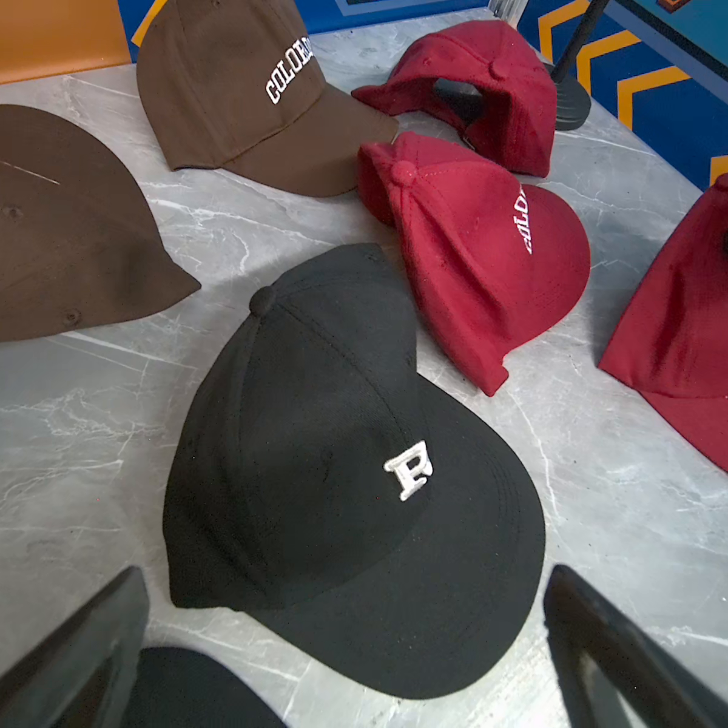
<question>Imagine arms parked at each side of the frame. Which arm, left or right, would need to stretch more to reach the red COLORADO cap at [704, 347]? Format: JSON</question>
<answer>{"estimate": "left"}</answer>
<question>Viewing the camera frame through a mirror by mistake, on which side of the gripper would the red COLORADO cap at [704, 347] seem to be, left or right? Format: JSON</question>
<answer>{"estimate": "left"}</answer>
<question>Would a stick that only spans the distance from the camera to the black cap at [357, 522] be long enough to touch the red COLORADO cap at [704, 347] from the camera? Format: JSON</question>
<answer>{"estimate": "no"}</answer>
<question>A graduated filter darkens the photo progressively toward its bottom edge. Which of the red COLORADO cap at [704, 347] or the black cap at [357, 522] gets darkened more? Format: JSON</question>
<answer>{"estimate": "the black cap"}</answer>
